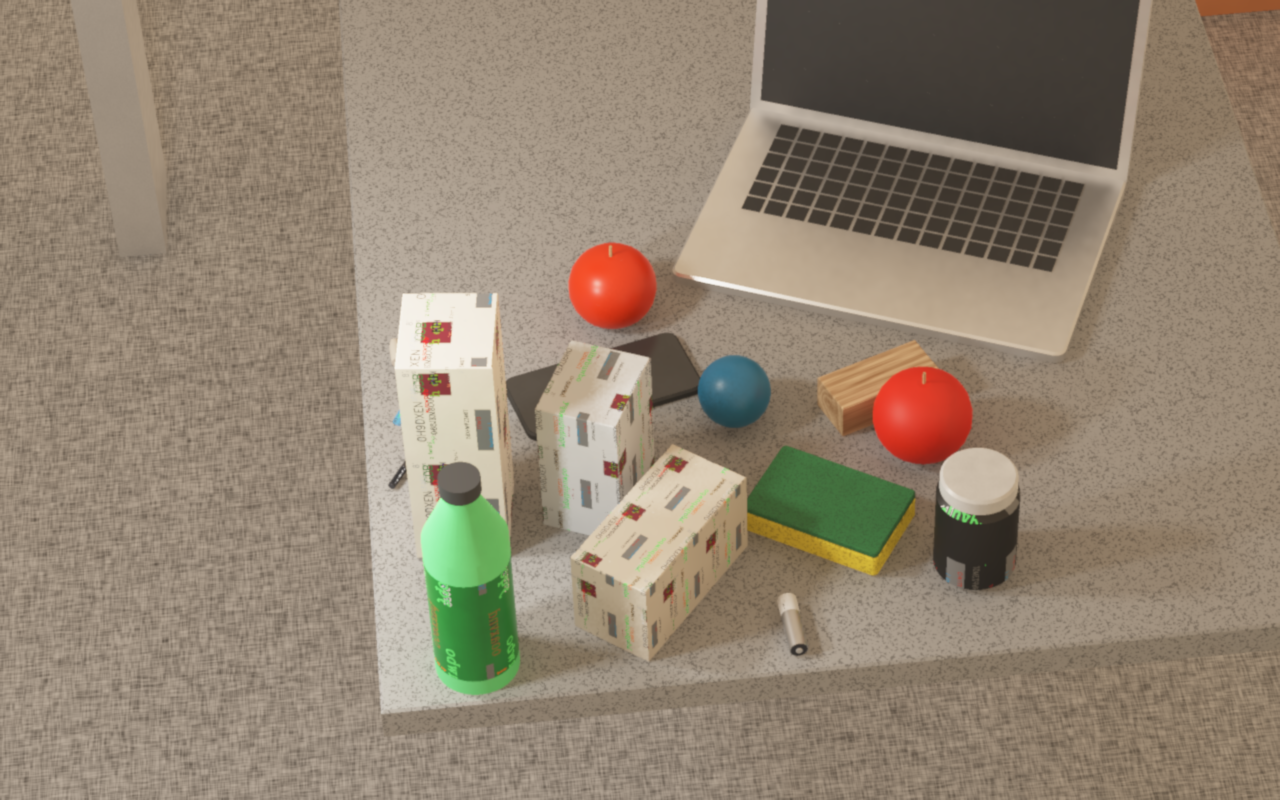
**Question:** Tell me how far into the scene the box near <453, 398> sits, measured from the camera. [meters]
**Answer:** In this image, the depth of the box near <453, 398> is roughly 2.41 meters.

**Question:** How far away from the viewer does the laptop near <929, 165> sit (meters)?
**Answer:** The laptop near <929, 165> appears at a camera distance of 2.81 meters.

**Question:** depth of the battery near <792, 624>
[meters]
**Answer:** The camera is separated from the battery near <792, 624> by 2.46 meters.

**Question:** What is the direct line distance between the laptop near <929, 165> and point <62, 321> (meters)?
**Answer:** The 3D distance between the laptop near <929, 165> and point <62, 321> comes to 1.48 meters.

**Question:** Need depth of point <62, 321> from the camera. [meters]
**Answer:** The z-distance from the camera to point <62, 321> is 3.96 meters.

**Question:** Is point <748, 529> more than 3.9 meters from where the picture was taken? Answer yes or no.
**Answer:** No

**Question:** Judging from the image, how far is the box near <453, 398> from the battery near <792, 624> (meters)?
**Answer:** Going straight from the box near <453, 398> to the battery near <792, 624> covers 0.30 meters.

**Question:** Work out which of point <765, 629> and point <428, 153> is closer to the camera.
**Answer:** Of point <765, 629> and point <428, 153>, nearest the camera position is point <765, 629>.

